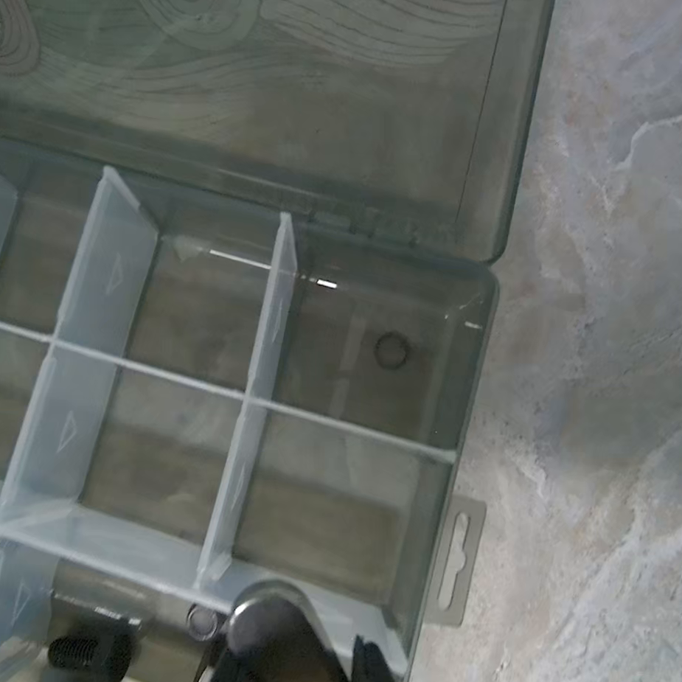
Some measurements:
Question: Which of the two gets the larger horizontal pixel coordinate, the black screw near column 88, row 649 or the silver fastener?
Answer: the silver fastener

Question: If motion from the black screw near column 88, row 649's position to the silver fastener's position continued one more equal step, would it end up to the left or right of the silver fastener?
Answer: right

